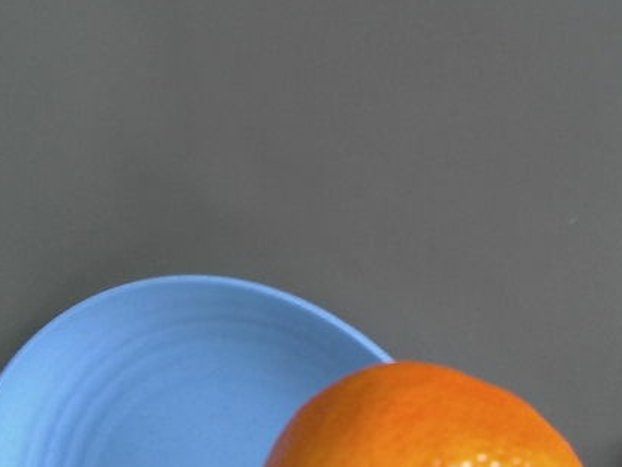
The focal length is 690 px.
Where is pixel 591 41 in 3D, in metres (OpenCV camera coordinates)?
(0.104, -0.071, 0.247)

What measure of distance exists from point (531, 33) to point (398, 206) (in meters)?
0.08

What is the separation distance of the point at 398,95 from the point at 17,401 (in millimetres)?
205

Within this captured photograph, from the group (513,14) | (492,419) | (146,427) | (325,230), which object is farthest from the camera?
(146,427)

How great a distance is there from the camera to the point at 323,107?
27.9 cm

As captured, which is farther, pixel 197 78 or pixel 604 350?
pixel 197 78

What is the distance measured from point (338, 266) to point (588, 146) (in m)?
0.11

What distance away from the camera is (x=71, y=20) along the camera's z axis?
31.0cm

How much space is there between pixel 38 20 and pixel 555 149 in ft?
0.76

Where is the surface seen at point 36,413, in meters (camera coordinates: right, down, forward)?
(-0.118, 0.077, 0.313)

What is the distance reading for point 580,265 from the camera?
25.5cm

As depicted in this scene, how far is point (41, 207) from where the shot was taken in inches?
12.68

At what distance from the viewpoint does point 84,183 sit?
31.5 centimetres

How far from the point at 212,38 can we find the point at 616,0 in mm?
161

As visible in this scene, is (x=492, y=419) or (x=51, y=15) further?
(x=51, y=15)

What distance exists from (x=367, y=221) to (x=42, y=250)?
151 mm

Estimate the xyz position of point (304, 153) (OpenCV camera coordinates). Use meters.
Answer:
(-0.003, -0.033, 0.283)

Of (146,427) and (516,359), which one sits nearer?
(516,359)

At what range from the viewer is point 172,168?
0.988 feet

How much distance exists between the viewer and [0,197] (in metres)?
0.33

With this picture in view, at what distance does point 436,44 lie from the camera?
26.4cm

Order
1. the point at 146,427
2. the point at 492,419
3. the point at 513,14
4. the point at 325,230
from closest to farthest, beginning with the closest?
1. the point at 492,419
2. the point at 513,14
3. the point at 325,230
4. the point at 146,427

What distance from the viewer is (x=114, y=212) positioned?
0.31 m
